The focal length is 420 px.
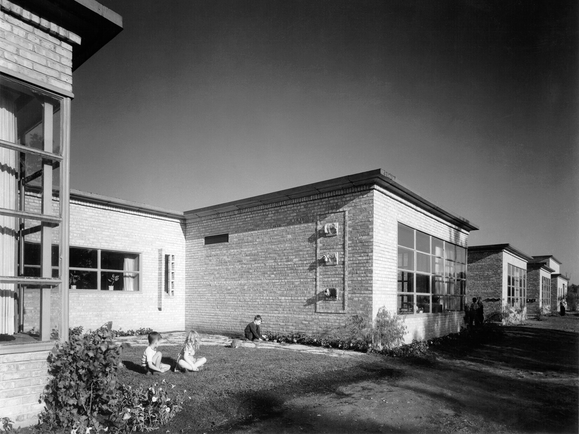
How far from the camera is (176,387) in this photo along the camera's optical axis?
694 cm

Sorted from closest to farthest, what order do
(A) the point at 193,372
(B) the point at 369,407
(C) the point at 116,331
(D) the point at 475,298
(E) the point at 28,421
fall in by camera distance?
1. (E) the point at 28,421
2. (B) the point at 369,407
3. (A) the point at 193,372
4. (C) the point at 116,331
5. (D) the point at 475,298

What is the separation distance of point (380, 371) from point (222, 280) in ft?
25.5

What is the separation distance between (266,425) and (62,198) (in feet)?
13.2

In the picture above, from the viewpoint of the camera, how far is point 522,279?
28.7 meters

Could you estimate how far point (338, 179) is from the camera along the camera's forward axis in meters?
11.7

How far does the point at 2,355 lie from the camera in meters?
4.80

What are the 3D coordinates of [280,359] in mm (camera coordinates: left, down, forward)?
(202, 3253, 9602)

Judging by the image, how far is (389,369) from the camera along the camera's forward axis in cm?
918

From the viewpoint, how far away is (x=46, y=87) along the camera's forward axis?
5.47 metres

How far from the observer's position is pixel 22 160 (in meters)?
5.73

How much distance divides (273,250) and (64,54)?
893 centimetres

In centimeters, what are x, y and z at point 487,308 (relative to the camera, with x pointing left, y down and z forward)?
(-1108, 515, 2355)

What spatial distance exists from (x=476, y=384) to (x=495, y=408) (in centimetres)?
178

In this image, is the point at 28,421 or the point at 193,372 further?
the point at 193,372

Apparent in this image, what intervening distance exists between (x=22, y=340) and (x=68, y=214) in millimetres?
1634

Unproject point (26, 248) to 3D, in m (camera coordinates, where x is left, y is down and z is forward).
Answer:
(3.91, 0.47, 6.25)

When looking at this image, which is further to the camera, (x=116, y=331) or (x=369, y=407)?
(x=116, y=331)

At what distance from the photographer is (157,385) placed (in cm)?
557

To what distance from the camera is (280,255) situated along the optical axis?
43.9 feet

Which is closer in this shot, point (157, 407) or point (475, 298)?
point (157, 407)

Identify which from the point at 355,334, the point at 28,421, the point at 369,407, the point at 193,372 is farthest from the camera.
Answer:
the point at 355,334

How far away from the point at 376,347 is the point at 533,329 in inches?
559
